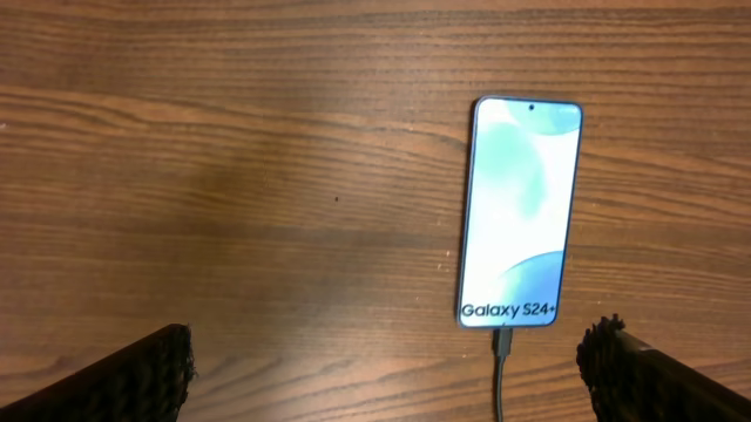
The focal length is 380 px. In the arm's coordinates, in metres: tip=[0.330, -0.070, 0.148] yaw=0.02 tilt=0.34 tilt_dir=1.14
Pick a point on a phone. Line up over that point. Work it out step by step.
Phone: at (528, 129)
Spot straight below the gripper: (337, 227)
Error right in the picture ≈ 0.123 m
Error up in the picture ≈ 0.065 m
Picture right, in the arm's axes = (cos(yaw), sin(yaw)) = (cos(0.02), sin(0.02)) = (1.000, 0.020)
Picture up, in the arm's axes = (-sin(yaw), cos(yaw)) = (-0.020, 1.000)
Move = error right · picture right + error up · picture up = 0.123 · (1.000, 0.020) + 0.065 · (-0.020, 1.000) = (0.122, 0.067) m
Goal = tip + move = (0.330, -0.070) + (0.122, 0.067) = (0.452, -0.003) m
Distance to move = √(0.122² + 0.067²) = 0.139 m
Lined up to begin with (within 0.02 m)? 0.139 ≥ 0.02, so no
